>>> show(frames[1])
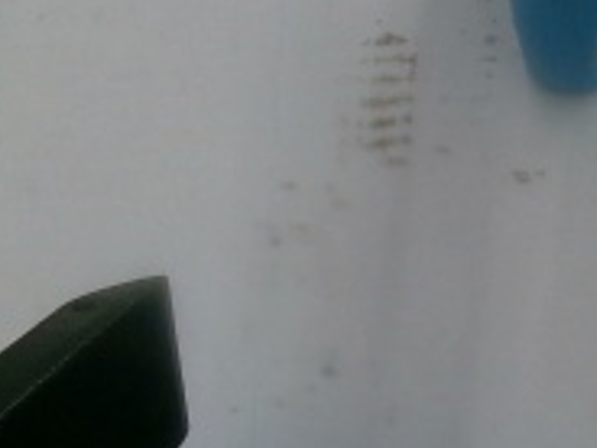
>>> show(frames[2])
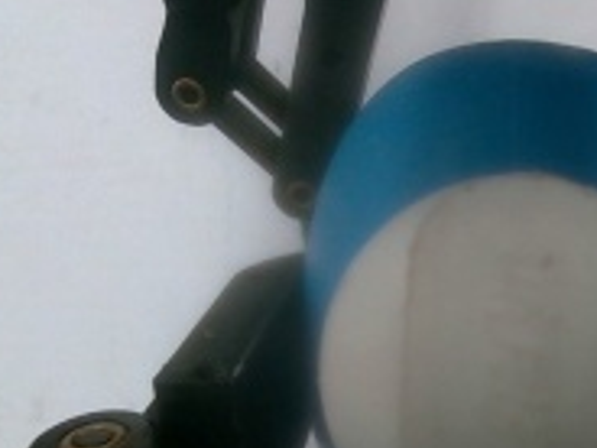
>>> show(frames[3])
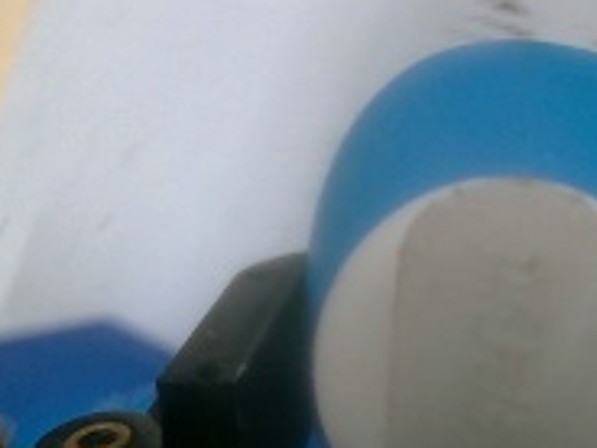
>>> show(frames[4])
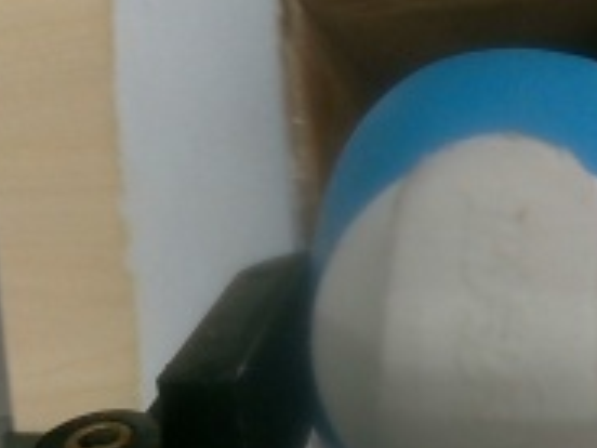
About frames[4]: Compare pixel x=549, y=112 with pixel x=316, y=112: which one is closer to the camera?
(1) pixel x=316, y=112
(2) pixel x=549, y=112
2

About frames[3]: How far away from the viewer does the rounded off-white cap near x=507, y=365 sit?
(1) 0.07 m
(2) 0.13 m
1

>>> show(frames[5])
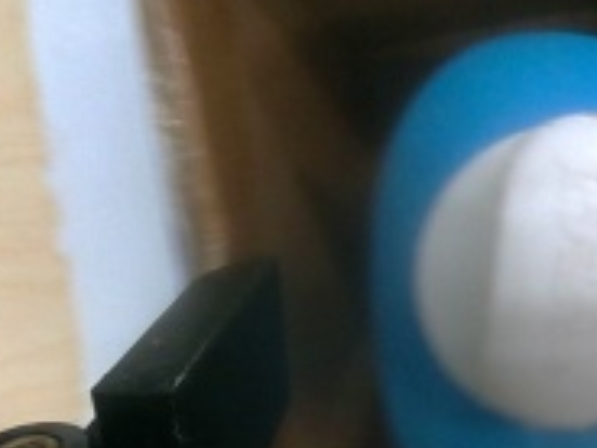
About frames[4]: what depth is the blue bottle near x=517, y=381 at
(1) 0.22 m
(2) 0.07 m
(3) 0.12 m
2

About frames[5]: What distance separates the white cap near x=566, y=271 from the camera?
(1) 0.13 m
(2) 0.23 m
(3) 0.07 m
3

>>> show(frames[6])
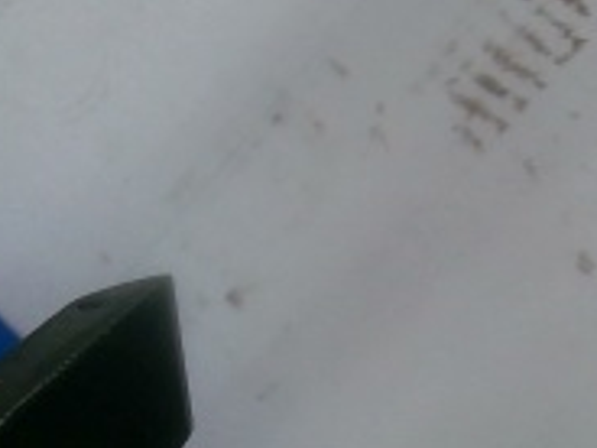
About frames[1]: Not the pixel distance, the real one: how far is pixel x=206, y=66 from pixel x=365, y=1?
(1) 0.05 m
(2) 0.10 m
2

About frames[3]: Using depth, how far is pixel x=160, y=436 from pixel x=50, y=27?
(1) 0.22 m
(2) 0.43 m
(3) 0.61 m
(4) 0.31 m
2

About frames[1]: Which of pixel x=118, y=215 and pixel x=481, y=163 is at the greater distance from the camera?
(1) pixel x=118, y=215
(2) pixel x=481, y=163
1

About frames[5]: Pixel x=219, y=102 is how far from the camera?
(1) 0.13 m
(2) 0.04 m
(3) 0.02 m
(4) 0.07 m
1

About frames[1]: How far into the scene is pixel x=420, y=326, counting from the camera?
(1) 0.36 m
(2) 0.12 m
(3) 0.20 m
1

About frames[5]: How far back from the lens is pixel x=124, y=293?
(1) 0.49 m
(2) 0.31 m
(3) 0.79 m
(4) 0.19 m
2

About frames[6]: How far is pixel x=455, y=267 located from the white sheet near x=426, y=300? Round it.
0.02 m.

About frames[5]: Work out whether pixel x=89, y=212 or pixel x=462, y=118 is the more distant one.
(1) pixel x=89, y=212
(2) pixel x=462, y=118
1

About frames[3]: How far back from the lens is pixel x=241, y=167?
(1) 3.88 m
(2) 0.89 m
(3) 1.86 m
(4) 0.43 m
4

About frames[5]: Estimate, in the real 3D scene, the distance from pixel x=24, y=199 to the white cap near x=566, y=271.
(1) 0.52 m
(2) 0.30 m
2

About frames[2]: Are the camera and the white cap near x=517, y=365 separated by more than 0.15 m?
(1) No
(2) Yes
1

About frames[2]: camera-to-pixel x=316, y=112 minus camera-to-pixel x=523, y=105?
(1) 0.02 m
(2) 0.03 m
2

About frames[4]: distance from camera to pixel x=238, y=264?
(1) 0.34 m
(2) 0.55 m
1

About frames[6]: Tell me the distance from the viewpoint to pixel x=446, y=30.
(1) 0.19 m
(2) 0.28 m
2

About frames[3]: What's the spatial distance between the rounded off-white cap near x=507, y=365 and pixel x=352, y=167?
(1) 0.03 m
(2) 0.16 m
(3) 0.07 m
1

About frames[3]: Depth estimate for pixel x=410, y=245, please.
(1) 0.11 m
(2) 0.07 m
2

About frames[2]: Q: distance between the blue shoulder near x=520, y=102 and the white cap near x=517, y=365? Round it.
0.03 m.

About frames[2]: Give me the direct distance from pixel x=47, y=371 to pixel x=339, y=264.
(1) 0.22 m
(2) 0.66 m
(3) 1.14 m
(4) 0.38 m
4

